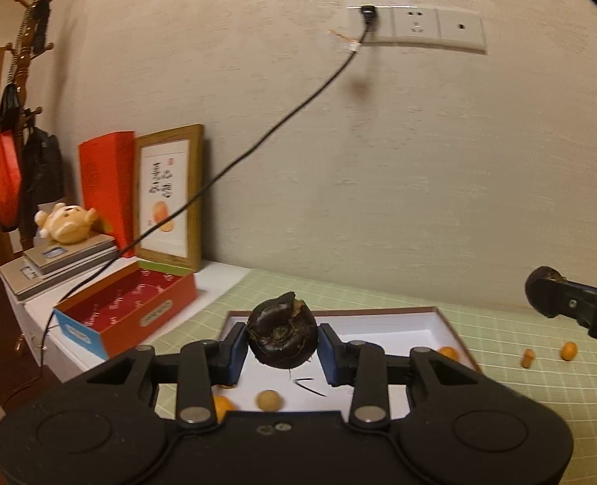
Work out how far the green checked cloth seen at x=509, y=328 is from the camera's viewpoint. A rough figure will do. Answer: The green checked cloth seen at x=509, y=328 is at a depth of 41 centimetres.
Need to know how much deeper the plush toy seen at x=65, y=223 is than the point at x=142, y=382. A rough figure will do. Answer: With the point at x=142, y=382 set to zero depth, the plush toy seen at x=65, y=223 sits at 57 centimetres.
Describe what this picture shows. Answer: A black two-fingered gripper holds a dark, round, shiny object above a white tray on a green checked surface, with small orange and tan items nearby and a framed picture, boxes and a figurine to the left.
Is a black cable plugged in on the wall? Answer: Yes, it is.
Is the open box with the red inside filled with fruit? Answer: No, it isn't.
